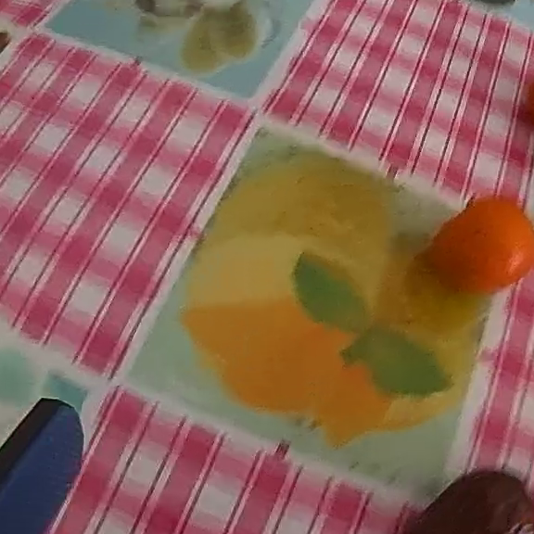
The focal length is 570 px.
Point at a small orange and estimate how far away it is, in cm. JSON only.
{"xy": [481, 247], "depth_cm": 19.0}
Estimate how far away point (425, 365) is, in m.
0.20
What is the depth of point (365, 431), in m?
0.19
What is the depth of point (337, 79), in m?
0.25
